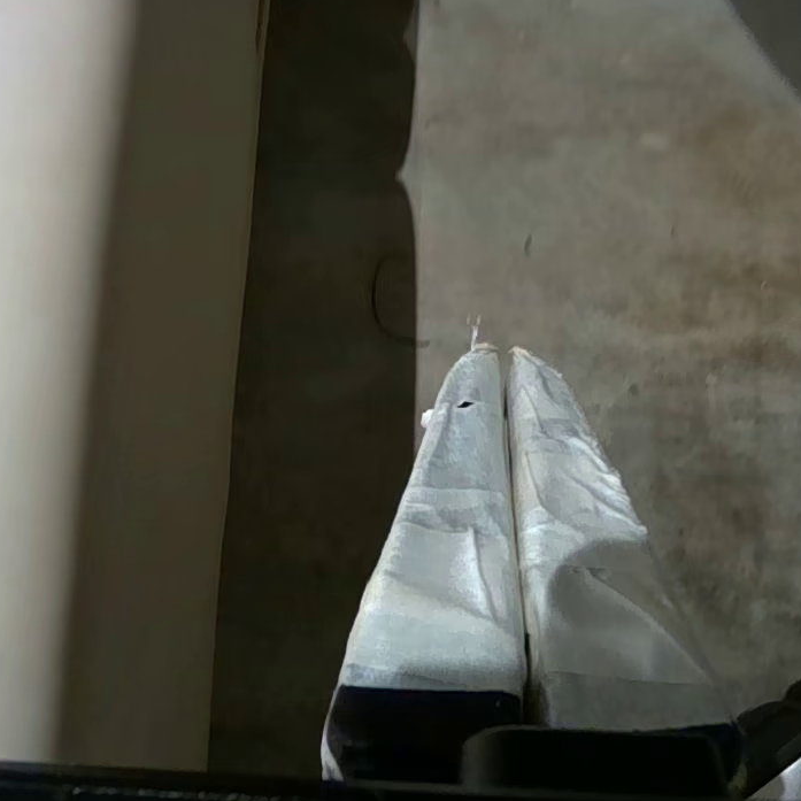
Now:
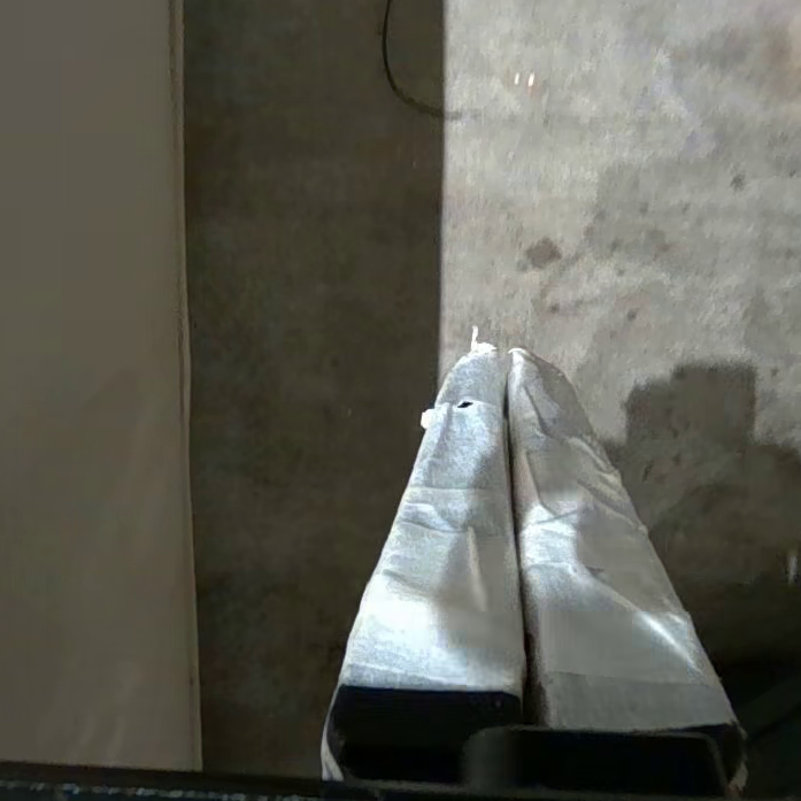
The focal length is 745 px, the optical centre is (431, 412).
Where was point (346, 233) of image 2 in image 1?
[341, 427]
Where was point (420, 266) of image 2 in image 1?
[397, 451]
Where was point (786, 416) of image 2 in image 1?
[696, 569]
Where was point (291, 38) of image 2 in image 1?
[306, 292]
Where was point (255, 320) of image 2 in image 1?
[265, 493]
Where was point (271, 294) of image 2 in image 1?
[279, 473]
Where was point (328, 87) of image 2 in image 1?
[331, 325]
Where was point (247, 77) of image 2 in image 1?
[273, 317]
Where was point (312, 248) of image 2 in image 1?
[313, 438]
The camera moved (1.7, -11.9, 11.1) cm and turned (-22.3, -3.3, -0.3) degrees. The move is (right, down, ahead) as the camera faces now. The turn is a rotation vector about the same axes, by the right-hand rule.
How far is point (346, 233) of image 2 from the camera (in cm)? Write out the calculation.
Match in image 1: (341, 427)
Lens distortion: small
With the camera's turn undone = (341, 427) rotated by (22.3, 3.3, 0.3) degrees = (381, 124)
Disparity in y = 124 - 233 = -109 px
Pixels from centre = 124 - 412 = -288 px
Depth = (focal length * move down - pixels from centre * move ahead) / disparity = (745 * (-11.9) - (-288) * 11.1) / (-109) = (-8865.5 - (-3196.8)) / (-109) = -5668.7 / (-109) = 52.0 cm
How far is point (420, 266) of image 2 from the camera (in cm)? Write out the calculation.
Match in image 1: (397, 451)
Lens distortion: small
With the camera's turn undone = (397, 451) rotated by (22.3, 3.3, 0.3) degrees = (440, 151)
Disparity in y = 151 - 266 = -115 px
Pixels from centre = 151 - 412 = -261 px
Depth = (focal length * move down - pixels from centre * move ahead) / disparity = (745 * (-11.9) - (-261) * 11.1) / (-115) = (-8865.5 - (-2897.1)) / (-115) = -5968.4 / (-115) = 51.9 cm
